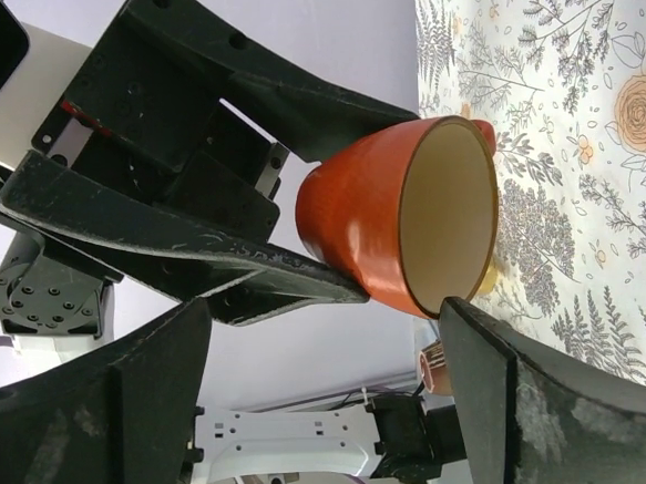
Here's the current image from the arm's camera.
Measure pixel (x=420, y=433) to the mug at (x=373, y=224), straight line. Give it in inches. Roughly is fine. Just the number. 18
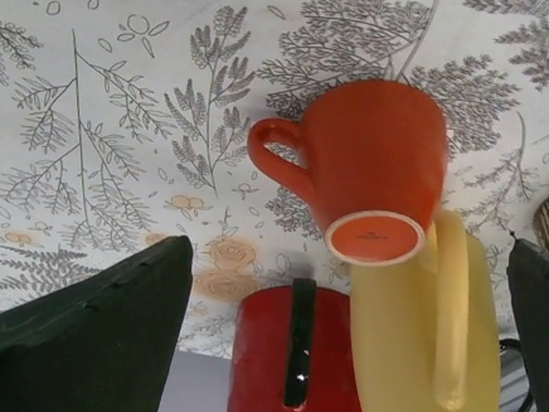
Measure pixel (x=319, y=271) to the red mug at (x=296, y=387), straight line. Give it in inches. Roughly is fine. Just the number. 3
